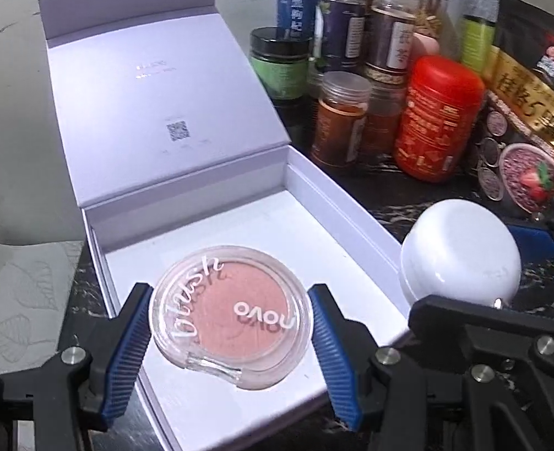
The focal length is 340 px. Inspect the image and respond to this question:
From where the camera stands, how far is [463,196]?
431 millimetres

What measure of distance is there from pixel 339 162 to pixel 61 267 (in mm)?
585

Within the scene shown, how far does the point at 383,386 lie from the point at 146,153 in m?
0.29

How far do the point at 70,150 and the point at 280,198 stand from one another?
0.23 meters

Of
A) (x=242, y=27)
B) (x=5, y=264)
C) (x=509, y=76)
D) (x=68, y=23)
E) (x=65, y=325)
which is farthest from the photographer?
(x=5, y=264)

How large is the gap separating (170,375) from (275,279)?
164 millimetres

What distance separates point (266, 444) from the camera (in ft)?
0.68

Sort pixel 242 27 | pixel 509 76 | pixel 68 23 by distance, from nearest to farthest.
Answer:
pixel 68 23 → pixel 509 76 → pixel 242 27

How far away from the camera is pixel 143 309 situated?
0.332 feet

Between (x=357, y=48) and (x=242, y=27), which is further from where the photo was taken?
(x=242, y=27)

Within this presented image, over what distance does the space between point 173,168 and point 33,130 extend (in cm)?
40.5

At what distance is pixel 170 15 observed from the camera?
0.35m

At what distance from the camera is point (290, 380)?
241 millimetres

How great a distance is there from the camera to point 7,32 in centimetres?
34.8

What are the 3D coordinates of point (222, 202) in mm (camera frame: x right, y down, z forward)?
(-58, -25, 358)

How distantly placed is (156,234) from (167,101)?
0.453 ft

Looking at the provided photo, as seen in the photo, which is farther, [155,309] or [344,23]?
[344,23]

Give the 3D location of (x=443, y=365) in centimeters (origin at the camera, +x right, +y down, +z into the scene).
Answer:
(15.2, 12.6, 25.9)

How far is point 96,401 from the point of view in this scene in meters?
0.06

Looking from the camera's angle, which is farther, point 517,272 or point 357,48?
point 357,48

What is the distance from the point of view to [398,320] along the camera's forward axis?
28.6cm

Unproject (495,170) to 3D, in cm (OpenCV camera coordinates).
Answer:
(29.8, -6.5, 38.3)

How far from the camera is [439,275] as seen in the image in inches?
3.96
